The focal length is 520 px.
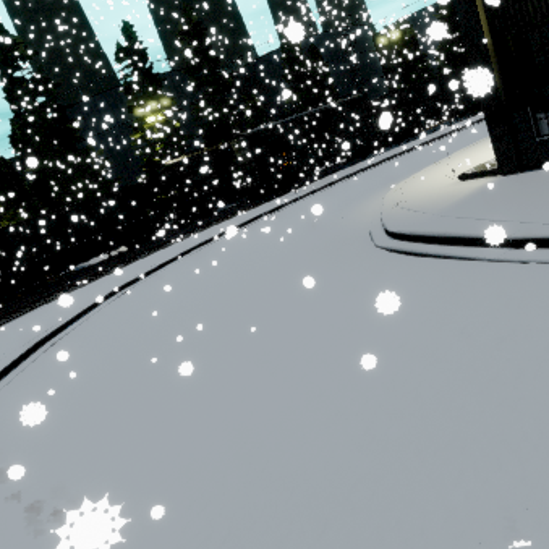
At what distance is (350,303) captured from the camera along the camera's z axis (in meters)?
8.91

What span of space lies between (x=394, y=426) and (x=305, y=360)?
262 centimetres

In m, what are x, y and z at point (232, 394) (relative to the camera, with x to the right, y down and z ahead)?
(-0.53, 1.66, 7.23)

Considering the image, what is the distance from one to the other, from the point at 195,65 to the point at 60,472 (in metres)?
44.6

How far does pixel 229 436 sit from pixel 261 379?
134 centimetres

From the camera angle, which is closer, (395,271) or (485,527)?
(485,527)

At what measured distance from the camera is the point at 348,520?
12.7ft

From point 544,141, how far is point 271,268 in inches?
309

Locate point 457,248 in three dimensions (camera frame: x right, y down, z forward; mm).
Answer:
(3408, -473, 9213)

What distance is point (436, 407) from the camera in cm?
480

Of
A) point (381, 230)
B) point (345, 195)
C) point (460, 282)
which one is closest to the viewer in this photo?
point (460, 282)

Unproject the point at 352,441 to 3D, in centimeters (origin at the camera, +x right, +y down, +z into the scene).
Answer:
(76, 161, 487)

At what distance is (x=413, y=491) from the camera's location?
152 inches

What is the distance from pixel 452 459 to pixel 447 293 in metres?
3.89

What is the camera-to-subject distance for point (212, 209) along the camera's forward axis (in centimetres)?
4166

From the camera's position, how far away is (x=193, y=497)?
5140 mm

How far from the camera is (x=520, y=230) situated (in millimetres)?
8042

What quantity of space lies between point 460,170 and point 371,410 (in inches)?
544

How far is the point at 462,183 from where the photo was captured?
1446 cm

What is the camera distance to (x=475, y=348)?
5570 mm

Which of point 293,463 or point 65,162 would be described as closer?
point 293,463

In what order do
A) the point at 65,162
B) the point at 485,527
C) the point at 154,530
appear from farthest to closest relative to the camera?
the point at 65,162 > the point at 154,530 > the point at 485,527

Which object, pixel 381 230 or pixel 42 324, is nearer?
pixel 381 230
